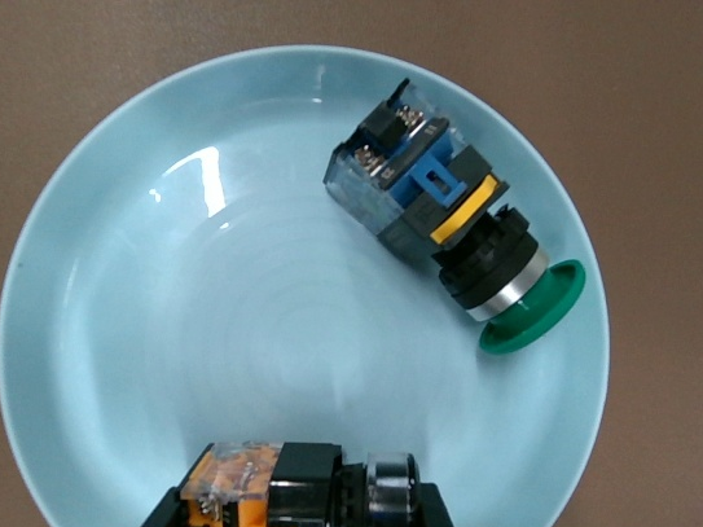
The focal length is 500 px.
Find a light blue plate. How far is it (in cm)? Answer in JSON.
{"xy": [194, 301], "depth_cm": 16.6}
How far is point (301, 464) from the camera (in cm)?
13.8
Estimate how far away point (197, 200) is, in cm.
16.4
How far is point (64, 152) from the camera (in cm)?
16.4
